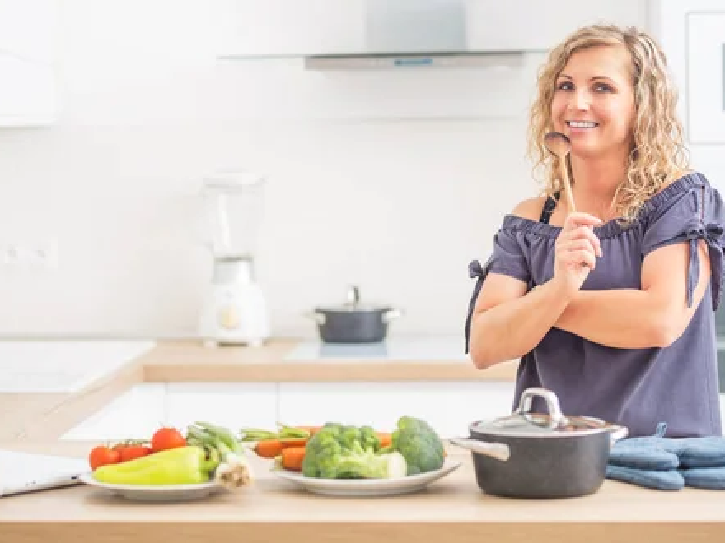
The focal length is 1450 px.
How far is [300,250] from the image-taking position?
4.11 meters

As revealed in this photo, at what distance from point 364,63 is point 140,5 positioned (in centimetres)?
79

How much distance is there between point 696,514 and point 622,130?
843mm

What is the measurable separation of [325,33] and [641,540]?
255cm

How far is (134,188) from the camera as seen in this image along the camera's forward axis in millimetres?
4122

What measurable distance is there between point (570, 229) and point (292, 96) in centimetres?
202

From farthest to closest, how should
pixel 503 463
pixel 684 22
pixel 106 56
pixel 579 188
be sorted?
pixel 106 56 → pixel 684 22 → pixel 579 188 → pixel 503 463

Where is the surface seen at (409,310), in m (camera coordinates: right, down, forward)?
(0.13, 0.11, 4.09)

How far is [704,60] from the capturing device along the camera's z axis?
347cm

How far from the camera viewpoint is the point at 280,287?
412 cm

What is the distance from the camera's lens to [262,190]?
13.4 ft

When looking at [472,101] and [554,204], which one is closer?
[554,204]

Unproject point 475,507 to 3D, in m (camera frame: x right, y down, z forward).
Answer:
(0.14, 0.30, 1.83)

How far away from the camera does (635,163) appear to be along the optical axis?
2451 millimetres

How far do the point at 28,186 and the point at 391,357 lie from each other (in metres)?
1.25

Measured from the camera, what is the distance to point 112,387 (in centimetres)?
331

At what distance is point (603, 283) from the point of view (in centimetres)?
239

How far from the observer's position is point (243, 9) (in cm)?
407

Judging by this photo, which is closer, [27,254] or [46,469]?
[46,469]

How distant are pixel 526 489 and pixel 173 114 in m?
2.46

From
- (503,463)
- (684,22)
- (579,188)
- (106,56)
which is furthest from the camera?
(106,56)

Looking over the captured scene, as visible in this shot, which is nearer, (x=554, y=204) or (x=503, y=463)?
(x=503, y=463)

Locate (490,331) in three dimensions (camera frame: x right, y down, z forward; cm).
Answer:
(21, 10, 235)
